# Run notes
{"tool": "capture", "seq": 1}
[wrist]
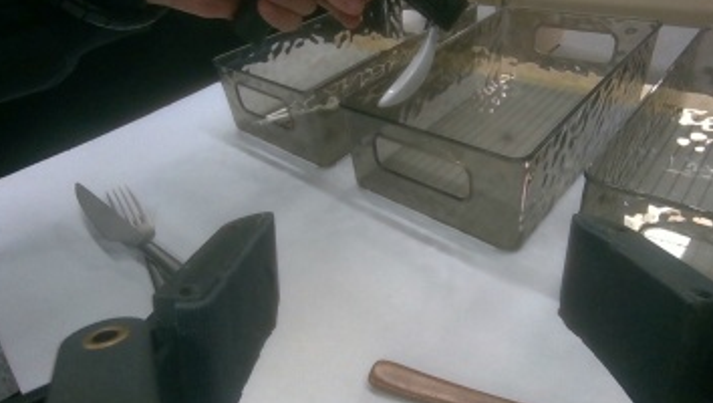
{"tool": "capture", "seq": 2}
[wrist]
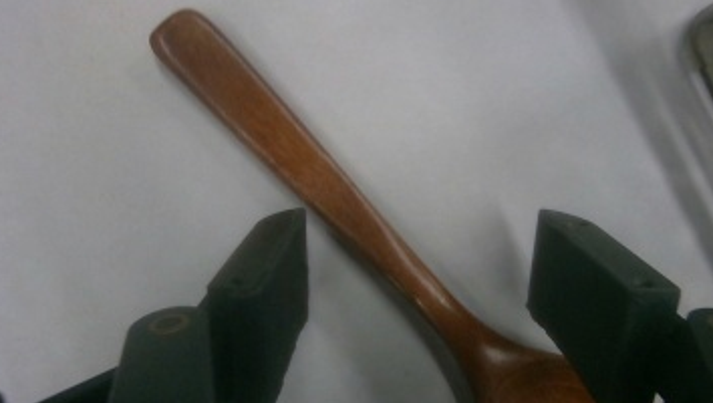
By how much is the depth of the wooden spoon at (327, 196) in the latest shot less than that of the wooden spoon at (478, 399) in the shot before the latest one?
3.9 inches
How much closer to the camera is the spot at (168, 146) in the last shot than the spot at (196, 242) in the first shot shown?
9.3 inches
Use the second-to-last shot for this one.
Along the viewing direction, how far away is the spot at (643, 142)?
12.2 inches
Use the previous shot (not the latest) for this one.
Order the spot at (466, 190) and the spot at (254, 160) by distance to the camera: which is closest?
the spot at (466, 190)
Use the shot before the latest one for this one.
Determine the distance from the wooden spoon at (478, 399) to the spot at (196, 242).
9.6 inches
